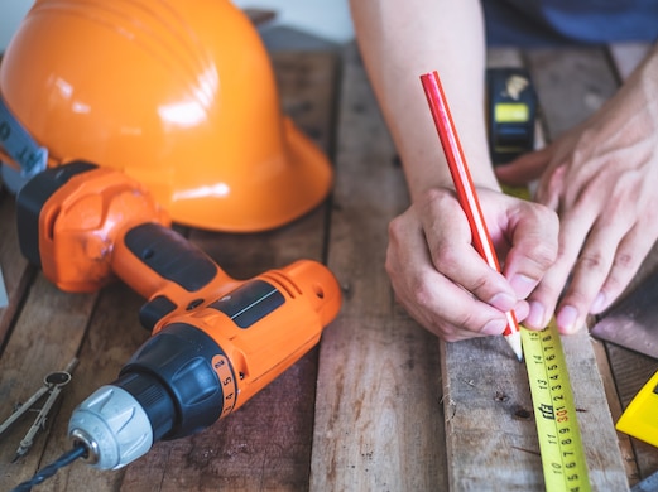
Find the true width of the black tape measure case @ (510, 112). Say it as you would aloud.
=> four centimetres
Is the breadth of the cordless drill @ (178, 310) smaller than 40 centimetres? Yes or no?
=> yes
